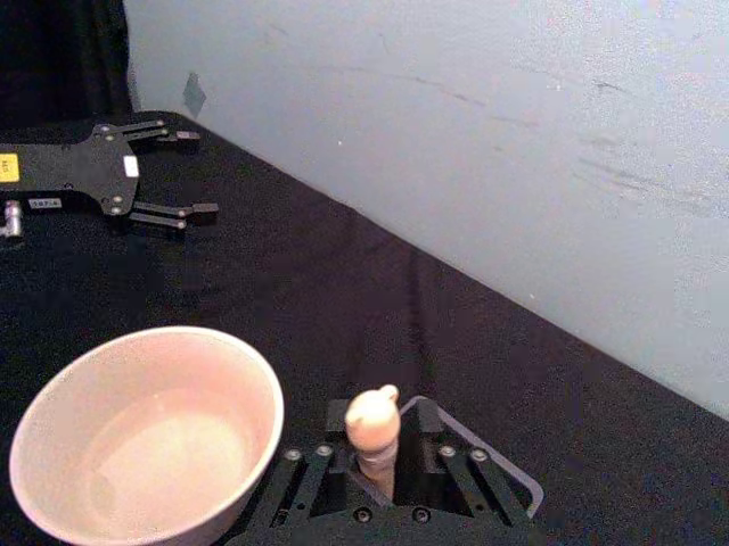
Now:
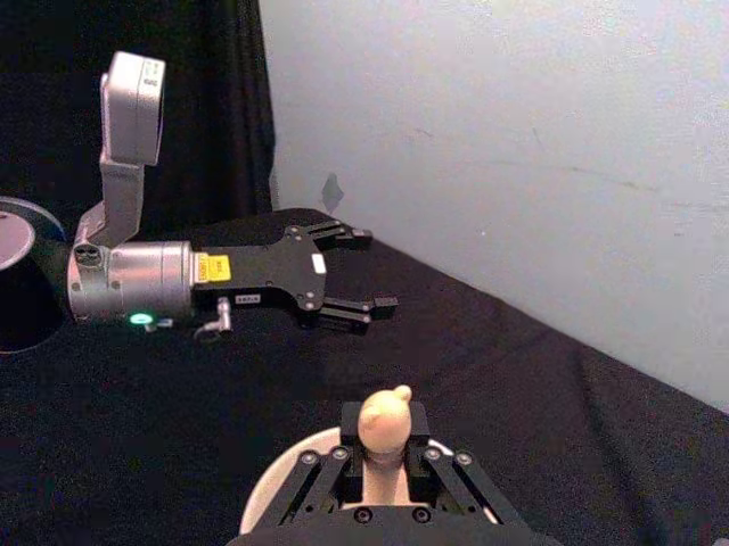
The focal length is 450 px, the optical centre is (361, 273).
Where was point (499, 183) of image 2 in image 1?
[351, 91]
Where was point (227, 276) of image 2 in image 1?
[15, 178]
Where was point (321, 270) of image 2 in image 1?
[133, 173]
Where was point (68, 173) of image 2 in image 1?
out of view
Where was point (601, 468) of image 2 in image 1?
[410, 355]
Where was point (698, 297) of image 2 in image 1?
[510, 207]
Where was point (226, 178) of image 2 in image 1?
[70, 70]
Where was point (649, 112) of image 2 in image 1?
[479, 23]
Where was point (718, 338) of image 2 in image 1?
[522, 243]
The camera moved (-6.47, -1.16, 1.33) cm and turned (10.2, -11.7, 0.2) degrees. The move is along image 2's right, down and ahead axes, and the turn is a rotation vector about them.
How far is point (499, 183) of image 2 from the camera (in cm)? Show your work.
Same point in image 1: (351, 91)
Lens distortion: small
Corrected for the turn = (351, 91) rotated by (-10.2, 11.7, -0.2) degrees = (442, 177)
Parallax in x = 442 - 499 = -57 px
Pixels from centre = 442 - 361 = 81 px
Depth = (focal length × move right - pixels from centre × move ahead) / parallax = (450 × (-6.47) - 81 × 1.33) / (-57) = (-2911.5 - 107.73) / (-57) = -3019.23 / (-57) = 53.0 cm
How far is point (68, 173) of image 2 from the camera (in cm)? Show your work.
Same point in image 1: out of view, so can't triangulate
Estimated depth ≈ 79.8 cm
